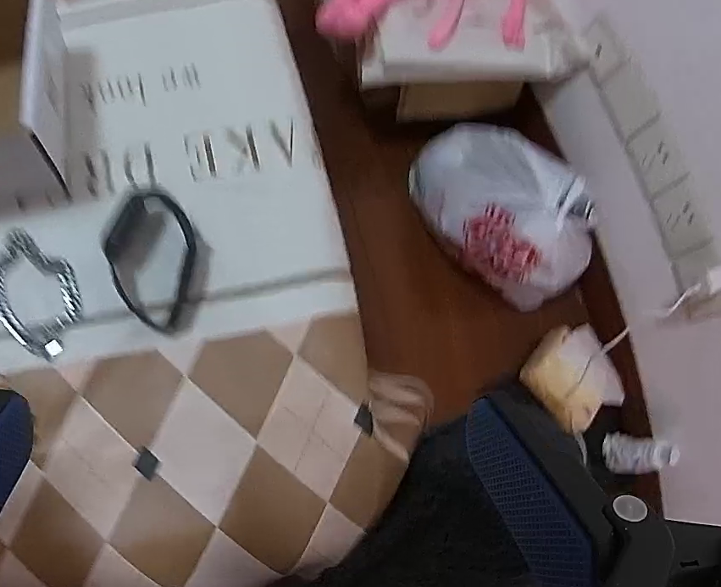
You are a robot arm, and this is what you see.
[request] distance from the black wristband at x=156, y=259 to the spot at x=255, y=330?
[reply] roughly 69 mm
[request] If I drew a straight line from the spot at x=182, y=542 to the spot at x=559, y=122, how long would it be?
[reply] roughly 817 mm
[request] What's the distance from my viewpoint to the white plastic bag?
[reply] roughly 670 mm
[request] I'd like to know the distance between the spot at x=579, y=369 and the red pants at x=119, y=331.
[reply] not in frame
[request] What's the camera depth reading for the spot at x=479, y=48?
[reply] roughly 692 mm
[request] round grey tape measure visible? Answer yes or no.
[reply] no
